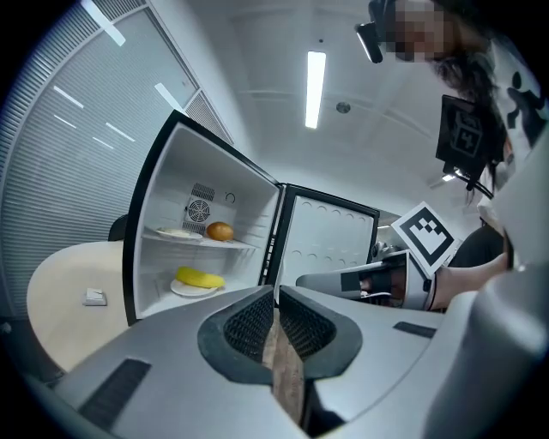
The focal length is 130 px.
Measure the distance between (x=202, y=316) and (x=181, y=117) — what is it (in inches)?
12.84

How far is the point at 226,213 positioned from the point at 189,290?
0.330m

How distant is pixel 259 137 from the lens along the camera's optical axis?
2624 mm

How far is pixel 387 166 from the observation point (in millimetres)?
2398

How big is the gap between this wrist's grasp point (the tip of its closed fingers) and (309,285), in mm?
34

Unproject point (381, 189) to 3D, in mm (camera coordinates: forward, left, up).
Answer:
(2453, -2424, 721)

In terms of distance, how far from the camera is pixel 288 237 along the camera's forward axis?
0.439m

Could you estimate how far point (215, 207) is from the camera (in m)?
0.490

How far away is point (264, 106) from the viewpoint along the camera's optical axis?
193.4 cm

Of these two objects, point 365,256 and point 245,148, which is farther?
point 245,148

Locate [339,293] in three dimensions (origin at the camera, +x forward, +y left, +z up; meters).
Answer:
(0.112, -0.064, -0.074)

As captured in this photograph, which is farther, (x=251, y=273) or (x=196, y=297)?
(x=251, y=273)

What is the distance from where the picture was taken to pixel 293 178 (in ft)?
8.911

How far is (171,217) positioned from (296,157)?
2.851 metres

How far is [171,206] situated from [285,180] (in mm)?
2580

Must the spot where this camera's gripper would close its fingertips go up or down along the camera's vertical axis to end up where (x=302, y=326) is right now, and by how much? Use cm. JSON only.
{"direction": "down", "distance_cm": 2.0}

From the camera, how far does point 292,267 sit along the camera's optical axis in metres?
0.432

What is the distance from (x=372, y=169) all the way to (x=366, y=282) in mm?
3417

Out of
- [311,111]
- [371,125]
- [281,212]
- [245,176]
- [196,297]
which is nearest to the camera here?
[196,297]

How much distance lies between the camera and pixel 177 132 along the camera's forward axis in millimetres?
194

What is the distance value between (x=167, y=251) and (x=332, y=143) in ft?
10.952

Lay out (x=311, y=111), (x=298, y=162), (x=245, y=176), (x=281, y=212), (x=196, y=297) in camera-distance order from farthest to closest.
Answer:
1. (x=298, y=162)
2. (x=311, y=111)
3. (x=281, y=212)
4. (x=245, y=176)
5. (x=196, y=297)

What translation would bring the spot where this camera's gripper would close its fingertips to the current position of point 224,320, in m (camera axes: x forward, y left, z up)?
(-0.055, 0.035, 0.001)

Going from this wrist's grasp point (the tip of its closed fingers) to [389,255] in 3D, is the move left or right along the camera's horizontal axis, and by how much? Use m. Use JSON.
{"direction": "right", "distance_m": 0.106}

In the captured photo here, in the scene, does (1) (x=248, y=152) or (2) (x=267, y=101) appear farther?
(1) (x=248, y=152)

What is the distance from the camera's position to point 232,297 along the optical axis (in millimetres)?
81

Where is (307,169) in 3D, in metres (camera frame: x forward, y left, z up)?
(2.676, -0.691, 1.117)
